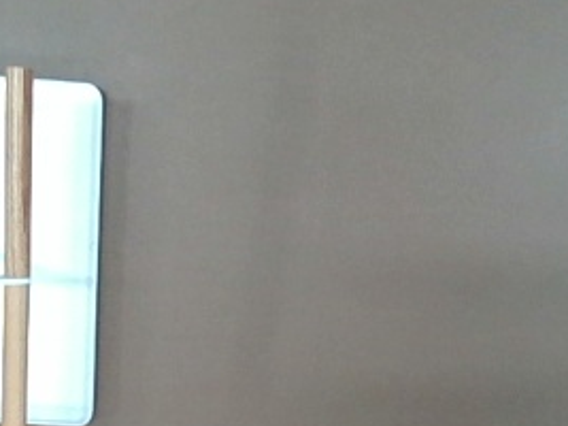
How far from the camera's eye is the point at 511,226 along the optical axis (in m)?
0.60

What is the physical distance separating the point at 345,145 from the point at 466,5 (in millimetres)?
128

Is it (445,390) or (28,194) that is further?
(445,390)

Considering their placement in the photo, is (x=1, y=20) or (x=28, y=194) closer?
(x=28, y=194)

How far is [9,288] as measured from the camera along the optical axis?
0.49 metres

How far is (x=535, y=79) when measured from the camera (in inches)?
23.70

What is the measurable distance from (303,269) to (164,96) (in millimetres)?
155

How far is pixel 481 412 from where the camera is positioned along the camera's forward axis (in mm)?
608

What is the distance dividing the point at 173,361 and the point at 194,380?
21mm

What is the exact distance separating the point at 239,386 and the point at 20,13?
30.0cm

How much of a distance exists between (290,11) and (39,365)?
0.31 meters

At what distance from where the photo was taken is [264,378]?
0.60m

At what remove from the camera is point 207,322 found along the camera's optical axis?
23.50 inches

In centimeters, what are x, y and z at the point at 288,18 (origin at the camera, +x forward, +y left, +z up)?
(59.3, -0.3, 13.2)

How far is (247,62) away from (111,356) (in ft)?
0.76

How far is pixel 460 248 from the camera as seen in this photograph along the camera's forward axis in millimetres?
604

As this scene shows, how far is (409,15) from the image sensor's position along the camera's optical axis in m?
0.60

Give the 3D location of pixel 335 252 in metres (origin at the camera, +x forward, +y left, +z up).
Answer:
(0.600, -0.037, -0.029)

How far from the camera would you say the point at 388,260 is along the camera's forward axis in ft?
1.97

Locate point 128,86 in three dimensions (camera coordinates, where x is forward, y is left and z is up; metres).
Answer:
(0.589, 0.107, 0.086)
